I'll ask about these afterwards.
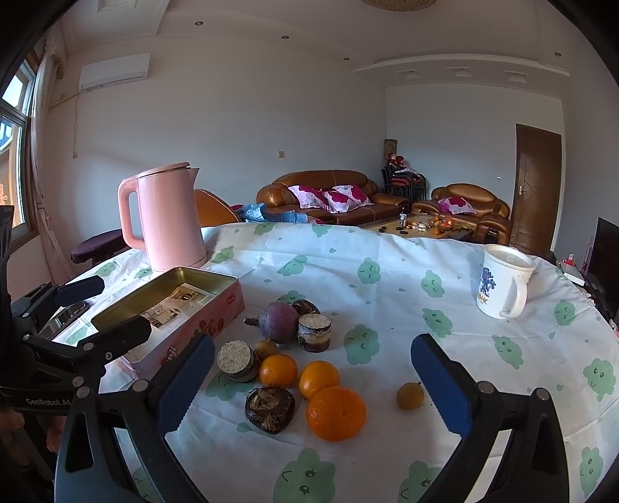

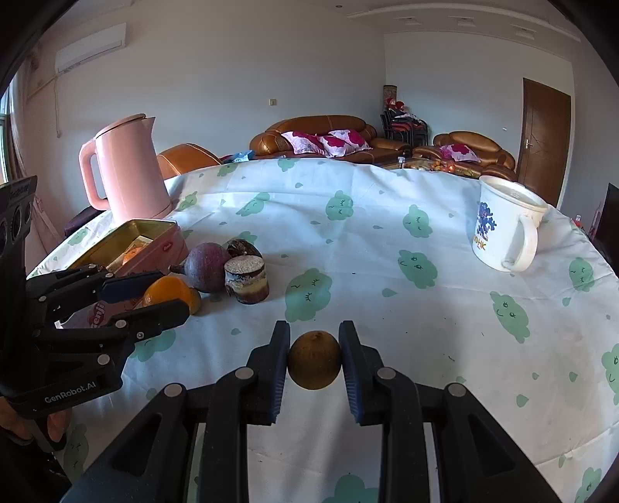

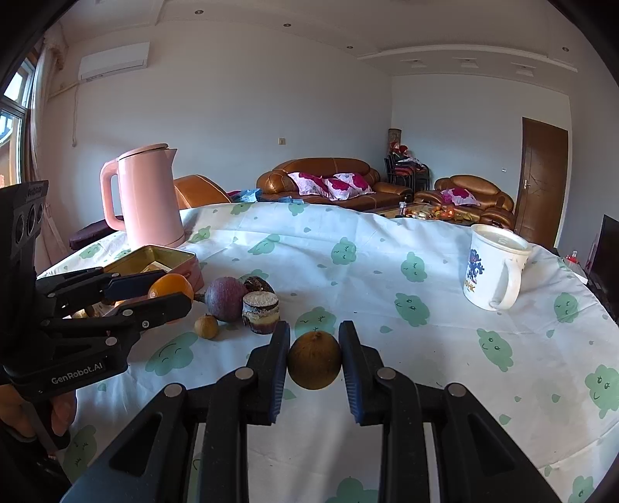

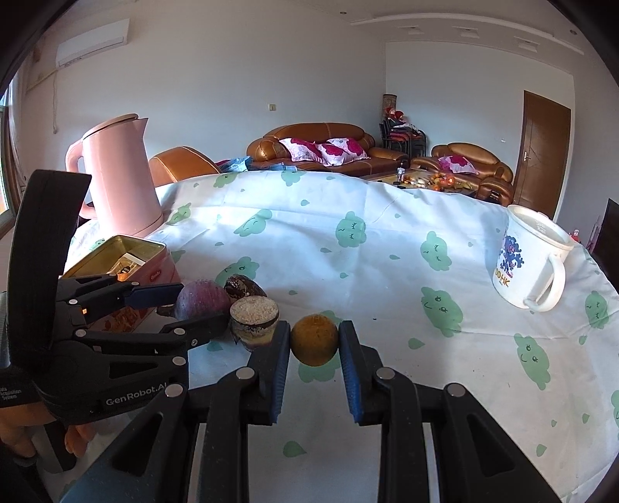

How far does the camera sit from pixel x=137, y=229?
13 inches
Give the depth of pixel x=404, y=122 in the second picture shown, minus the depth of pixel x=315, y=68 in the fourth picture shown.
27 inches
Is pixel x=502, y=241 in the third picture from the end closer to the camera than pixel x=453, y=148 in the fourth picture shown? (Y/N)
Y
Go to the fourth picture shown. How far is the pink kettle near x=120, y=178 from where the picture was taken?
11 inches
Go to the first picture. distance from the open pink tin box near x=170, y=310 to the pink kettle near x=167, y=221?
7 inches
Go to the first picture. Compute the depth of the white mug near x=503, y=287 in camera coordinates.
10 inches
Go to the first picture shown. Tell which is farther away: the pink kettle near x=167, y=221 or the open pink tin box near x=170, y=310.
The pink kettle
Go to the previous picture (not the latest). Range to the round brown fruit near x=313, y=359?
4 inches
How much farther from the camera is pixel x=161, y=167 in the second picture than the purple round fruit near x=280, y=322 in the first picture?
38 inches
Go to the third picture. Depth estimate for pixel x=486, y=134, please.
105 inches
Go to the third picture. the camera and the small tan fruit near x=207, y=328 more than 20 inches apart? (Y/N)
N
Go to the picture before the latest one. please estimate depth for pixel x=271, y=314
9 inches
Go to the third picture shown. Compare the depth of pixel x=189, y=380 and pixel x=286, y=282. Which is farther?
Pixel x=286, y=282
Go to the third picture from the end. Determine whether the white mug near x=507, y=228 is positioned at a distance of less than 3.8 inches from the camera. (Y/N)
N
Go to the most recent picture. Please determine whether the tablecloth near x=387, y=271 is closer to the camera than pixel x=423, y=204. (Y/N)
Y
